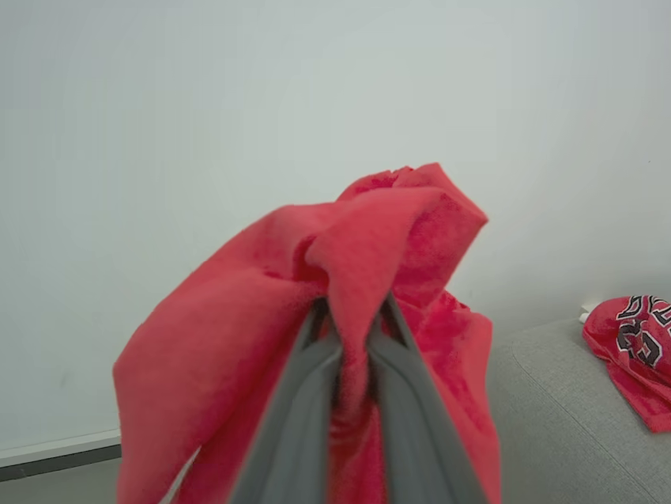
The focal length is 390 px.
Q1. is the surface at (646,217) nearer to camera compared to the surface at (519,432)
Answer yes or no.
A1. no

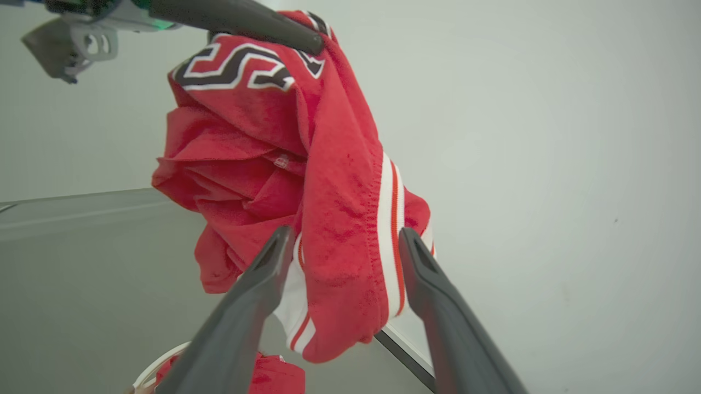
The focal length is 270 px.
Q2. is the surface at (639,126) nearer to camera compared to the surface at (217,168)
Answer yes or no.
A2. no

